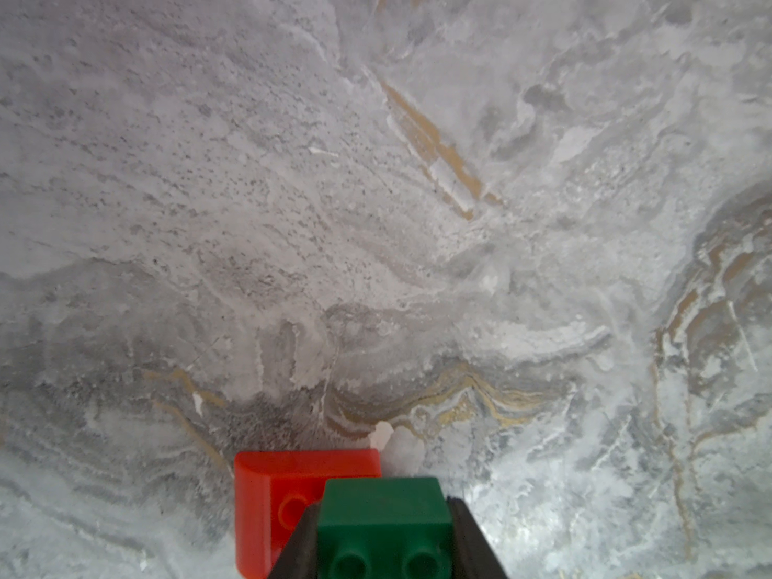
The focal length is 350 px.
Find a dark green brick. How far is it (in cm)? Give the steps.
Location: (384, 524)
Endpoints: (318, 550), (451, 550)
Apparent size = 451 - 318 = 133 px
True size ≈ 2.8 cm
Depth = focal length × true size / apparent size = 350 × 2.8 / 133 = 7.4 cm
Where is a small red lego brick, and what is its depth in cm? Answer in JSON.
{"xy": [280, 478], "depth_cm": 9.8}
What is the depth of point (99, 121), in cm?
10.9
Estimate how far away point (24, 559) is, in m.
0.113
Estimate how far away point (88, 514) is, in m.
0.113
